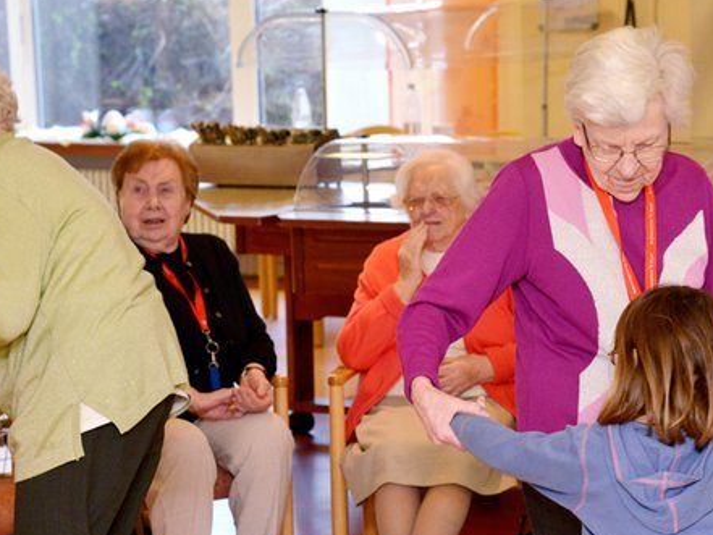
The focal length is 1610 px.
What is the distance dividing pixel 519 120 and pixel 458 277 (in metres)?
5.47

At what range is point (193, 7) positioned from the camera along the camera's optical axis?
1018cm

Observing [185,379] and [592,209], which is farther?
[185,379]

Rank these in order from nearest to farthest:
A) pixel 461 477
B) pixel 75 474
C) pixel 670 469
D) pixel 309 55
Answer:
pixel 670 469, pixel 75 474, pixel 461 477, pixel 309 55

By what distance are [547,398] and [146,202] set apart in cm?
153

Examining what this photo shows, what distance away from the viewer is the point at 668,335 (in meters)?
2.15

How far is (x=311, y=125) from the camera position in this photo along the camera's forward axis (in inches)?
372

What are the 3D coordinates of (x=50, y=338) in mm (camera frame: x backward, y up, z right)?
(-2657, -116, -495)

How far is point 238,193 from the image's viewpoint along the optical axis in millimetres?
6679

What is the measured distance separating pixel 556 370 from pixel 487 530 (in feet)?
6.82

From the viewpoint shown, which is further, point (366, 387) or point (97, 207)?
point (366, 387)

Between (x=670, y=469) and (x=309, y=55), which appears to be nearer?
(x=670, y=469)

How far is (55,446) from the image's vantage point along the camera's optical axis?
8.71 feet

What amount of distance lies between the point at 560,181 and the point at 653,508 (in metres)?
0.51

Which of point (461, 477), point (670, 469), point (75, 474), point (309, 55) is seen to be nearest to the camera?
point (670, 469)

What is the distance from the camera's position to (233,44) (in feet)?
32.7

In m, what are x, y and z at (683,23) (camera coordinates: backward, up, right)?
(-7.22, 1.11, 1.48)

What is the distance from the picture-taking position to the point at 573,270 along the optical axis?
2343 mm

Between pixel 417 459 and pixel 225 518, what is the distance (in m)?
1.26

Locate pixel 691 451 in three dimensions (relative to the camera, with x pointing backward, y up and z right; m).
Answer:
(-2.20, -0.25, 0.46)

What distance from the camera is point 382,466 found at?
3.58 m

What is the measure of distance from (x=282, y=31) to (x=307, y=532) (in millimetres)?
4585

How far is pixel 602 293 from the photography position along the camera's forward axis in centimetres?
234
